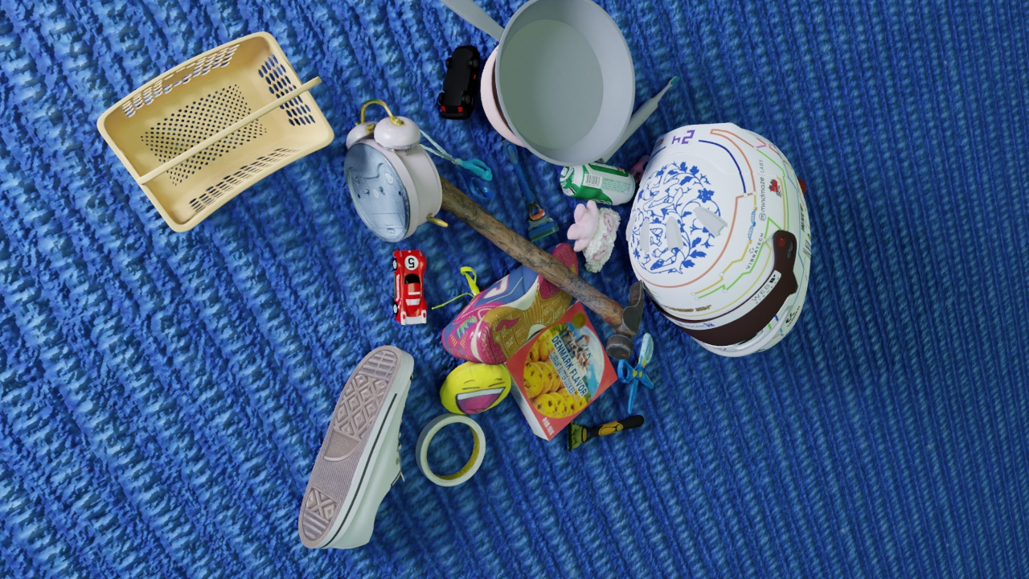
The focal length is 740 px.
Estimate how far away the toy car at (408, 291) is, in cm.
90.5
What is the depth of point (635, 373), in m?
1.092
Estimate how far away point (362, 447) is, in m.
0.833
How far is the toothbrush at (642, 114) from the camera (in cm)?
106.0
